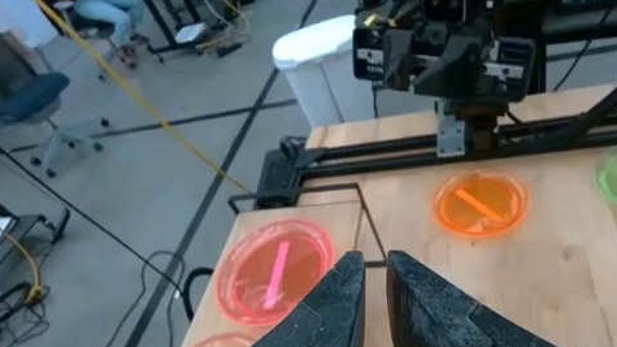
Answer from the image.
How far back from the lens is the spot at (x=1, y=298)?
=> about 96.8 inches
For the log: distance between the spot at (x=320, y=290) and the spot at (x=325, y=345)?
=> about 0.8 inches
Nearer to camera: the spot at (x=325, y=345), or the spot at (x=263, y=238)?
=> the spot at (x=325, y=345)
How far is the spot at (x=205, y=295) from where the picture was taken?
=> about 21.5 inches
